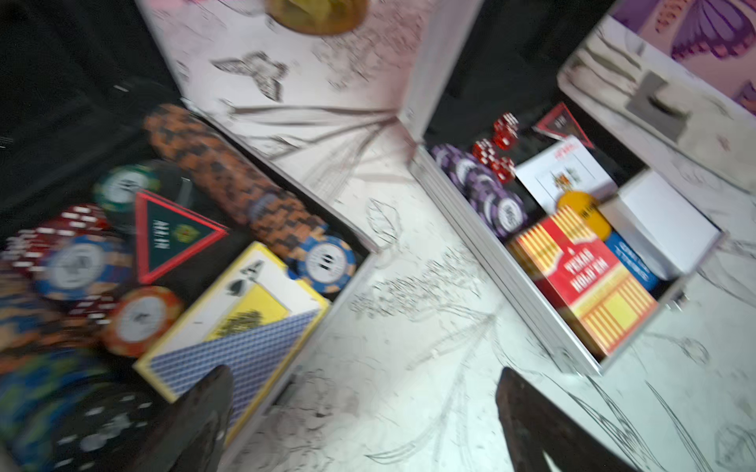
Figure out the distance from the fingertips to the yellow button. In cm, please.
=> My estimate: 25.7 centimeters.
